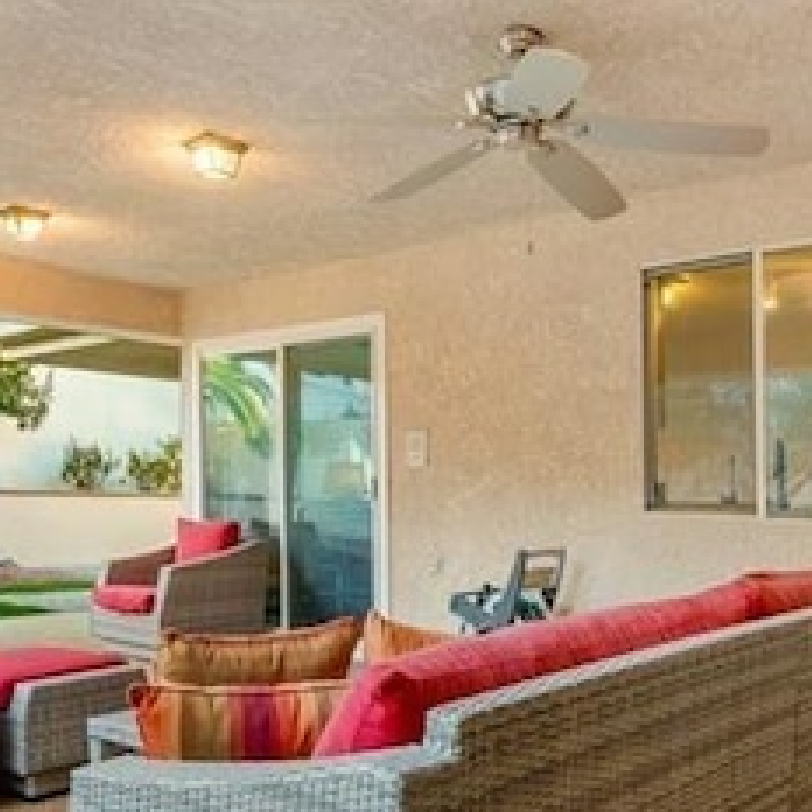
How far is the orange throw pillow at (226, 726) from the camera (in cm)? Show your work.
Opposite edges: (131, 711), (334, 710)
Real size ≈ 36.6 cm
Size in pixels = √((334 − 131)² + (711 − 710)²) = 203 px
Focal length ≈ 950 px
Distance = focal length × real size ÷ size in pixels = 950 × 36.6 ÷ 203 = 171.3 cm
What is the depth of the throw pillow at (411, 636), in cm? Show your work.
Opposite edges: (360, 659), (453, 631)
Real size ≈ 19.3 cm
Size in pixels = √((453 − 360)² + (659 − 631)²) = 97 px
Distance = focal length × real size ÷ size in pixels = 950 × 19.3 ÷ 97 = 189.0 cm
